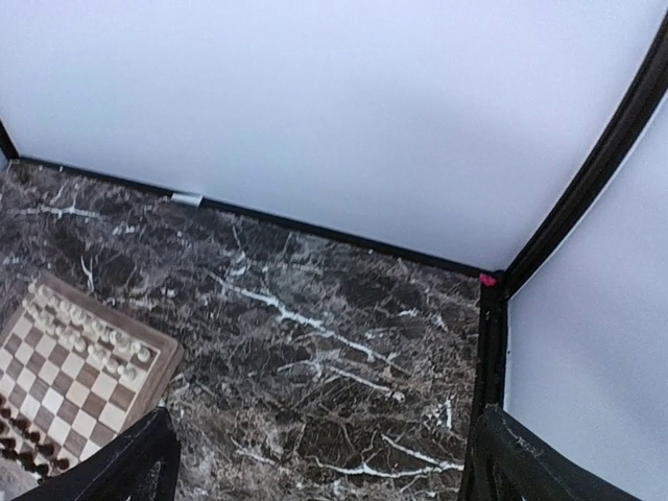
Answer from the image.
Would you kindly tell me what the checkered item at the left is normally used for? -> It is normally used for playing board games such as chess.
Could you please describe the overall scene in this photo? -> A chessboard with light and dark pieces set along opposite sides rests on a dark, marble-patterned surface with white veins. Plain whitish panels with black edging enclose the area, and black gripper parts show at the bottom of the view.
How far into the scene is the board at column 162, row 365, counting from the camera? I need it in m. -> 0.399
